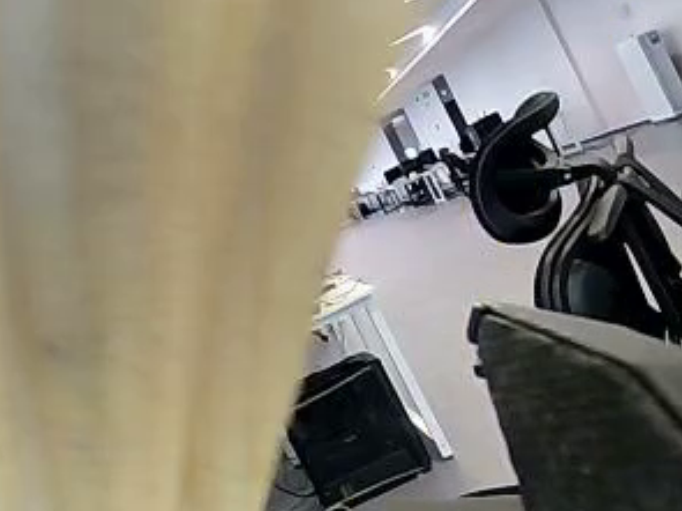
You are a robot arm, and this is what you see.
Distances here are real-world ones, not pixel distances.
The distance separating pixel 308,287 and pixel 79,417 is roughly 3.0 cm.
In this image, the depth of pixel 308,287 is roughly 8.2 cm.
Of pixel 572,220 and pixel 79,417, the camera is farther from pixel 572,220.
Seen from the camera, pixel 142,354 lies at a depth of 7.5 cm.
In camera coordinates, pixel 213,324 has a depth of 7.7 cm.
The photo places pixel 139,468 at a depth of 7.9 cm.
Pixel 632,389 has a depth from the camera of 7.4 cm.
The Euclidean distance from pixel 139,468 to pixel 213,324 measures 2.0 cm.
